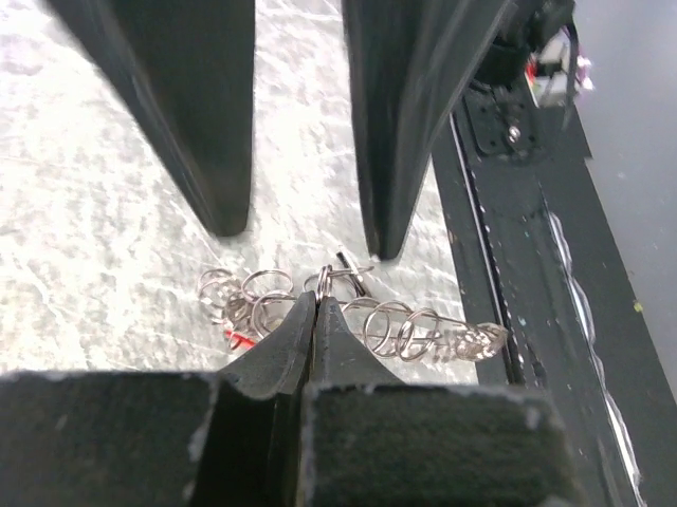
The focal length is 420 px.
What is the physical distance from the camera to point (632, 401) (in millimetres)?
338

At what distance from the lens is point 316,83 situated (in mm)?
451

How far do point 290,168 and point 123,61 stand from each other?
1.138ft

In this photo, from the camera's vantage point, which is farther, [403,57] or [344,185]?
[344,185]

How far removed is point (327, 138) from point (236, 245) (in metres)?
0.145

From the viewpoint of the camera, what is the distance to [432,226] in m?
0.396

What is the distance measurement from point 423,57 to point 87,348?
40.1 centimetres

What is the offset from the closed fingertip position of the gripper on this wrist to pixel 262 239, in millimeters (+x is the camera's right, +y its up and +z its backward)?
(-65, 34, -246)

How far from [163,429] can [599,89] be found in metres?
0.534

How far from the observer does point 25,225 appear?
0.407 m

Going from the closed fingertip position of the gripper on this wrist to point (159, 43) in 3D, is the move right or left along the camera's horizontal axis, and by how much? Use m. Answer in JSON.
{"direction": "left", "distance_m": 0.026}

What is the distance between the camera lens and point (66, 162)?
0.428 meters

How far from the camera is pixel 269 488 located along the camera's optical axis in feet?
0.201

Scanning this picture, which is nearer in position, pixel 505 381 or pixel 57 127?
pixel 505 381

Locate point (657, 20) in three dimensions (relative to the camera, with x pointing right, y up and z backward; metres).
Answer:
(0.361, 0.266, -0.463)

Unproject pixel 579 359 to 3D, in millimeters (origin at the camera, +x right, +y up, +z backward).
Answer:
(207, -89, -351)

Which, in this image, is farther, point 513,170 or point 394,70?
point 513,170

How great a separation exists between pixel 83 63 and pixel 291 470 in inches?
21.86

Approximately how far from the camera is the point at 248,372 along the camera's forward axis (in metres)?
0.081

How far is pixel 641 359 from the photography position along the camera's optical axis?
34.9cm

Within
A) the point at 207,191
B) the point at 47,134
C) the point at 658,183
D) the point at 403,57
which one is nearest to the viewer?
the point at 403,57

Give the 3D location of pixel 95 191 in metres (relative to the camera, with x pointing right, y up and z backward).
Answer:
(-0.245, 0.065, -0.416)

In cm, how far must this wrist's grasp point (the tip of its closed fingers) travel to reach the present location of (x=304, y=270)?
23.6

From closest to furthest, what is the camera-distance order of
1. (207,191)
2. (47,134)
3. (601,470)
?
(207,191), (601,470), (47,134)

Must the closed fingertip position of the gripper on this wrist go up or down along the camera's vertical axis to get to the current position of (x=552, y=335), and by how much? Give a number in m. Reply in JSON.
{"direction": "down", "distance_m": 0.052}

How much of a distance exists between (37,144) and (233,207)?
1.488 feet

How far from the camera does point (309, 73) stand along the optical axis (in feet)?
1.496
